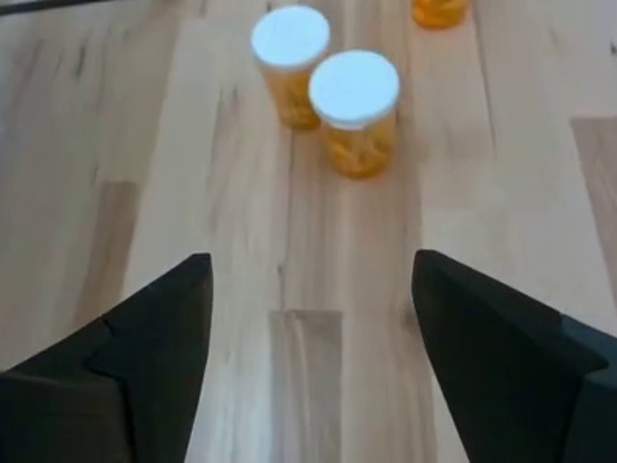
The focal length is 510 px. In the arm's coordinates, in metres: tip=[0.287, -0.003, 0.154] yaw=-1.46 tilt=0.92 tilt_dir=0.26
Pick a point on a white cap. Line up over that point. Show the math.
White cap: pixel (356, 80)
Spot straight below the gripper: (353, 401)
Error right in the picture ≈ 0.019 m
Error up in the picture ≈ 0.141 m
Picture right, in the arm's axes = (cos(yaw), sin(yaw)) = (cos(-1.46), sin(-1.46)) = (0.111, -0.994)
Picture up, in the arm's axes = (-sin(yaw), cos(yaw)) = (0.994, 0.111)
Move = error right · picture right + error up · picture up = 0.019 · (0.111, -0.994) + 0.141 · (0.994, 0.111) = (0.142, -0.003) m
Target = tip + move = (0.287, -0.003) + (0.142, -0.003) = (0.429, -0.006) m
Length of the move = √(0.142² + (-0.003)²) = 0.142 m
Lined up before moving (within 0.02 m)? 0.142 ≥ 0.02, so no
